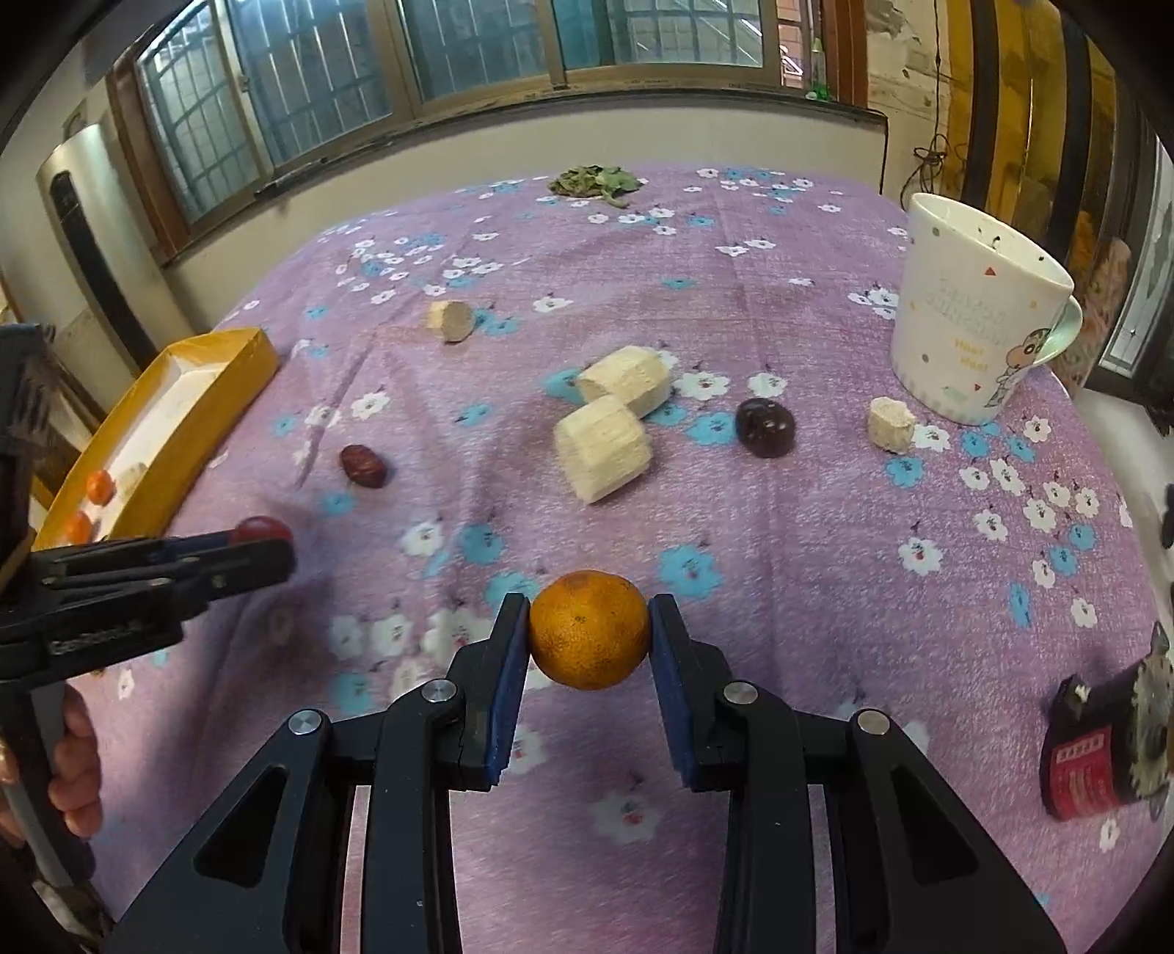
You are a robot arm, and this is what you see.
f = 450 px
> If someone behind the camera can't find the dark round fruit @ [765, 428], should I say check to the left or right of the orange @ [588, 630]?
Right.
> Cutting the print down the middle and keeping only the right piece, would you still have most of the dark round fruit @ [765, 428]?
Yes.
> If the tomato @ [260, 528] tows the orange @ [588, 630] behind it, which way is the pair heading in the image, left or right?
Left.
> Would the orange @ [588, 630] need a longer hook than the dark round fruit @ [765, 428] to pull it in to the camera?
No.
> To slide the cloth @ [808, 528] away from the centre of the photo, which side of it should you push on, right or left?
Left.
